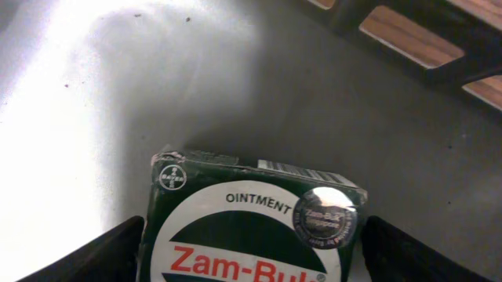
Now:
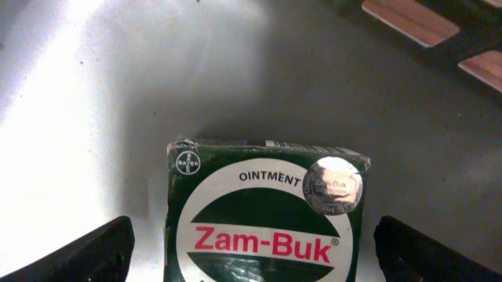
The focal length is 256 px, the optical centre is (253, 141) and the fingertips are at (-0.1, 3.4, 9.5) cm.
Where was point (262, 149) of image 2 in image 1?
[253, 170]
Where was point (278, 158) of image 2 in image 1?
[269, 182]
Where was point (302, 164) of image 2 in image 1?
[294, 192]
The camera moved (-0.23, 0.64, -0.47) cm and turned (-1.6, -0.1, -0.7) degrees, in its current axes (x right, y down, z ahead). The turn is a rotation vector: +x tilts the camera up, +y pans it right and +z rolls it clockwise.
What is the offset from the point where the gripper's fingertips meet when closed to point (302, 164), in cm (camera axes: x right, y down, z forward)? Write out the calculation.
Match in image 1: (294, 192)
Lens distortion: small
With the camera's turn undone = (294, 192) rotated by (1.6, 0.1, 0.7) degrees = (294, 185)
Parallax in y = 185 - 164 = 21 px
Pixels from centre = 185 - 141 = 44 px
Depth = (focal length * move down - pixels from centre * move ahead) / parallax = (256 * 0.64 - 44 * (-0.47)) / 21 = (163.84 - (-20.68)) / 21 = 184.52 / 21 = 8.8 cm
Right of the camera = (x - centre x) * depth / focal length = (302 - 253) * 8.8 / 256 = 1.7 cm
Down from the camera = (y - centre y) * depth / focal length = (164 - 141) * 8.8 / 256 = 0.8 cm
Offset = (right, down, depth) - fingertips = (1.7, 0.8, 8.8) - (-0.1, 3.4, 9.5) = (1.8, -2.6, -0.7) cm
Between the fingers? no
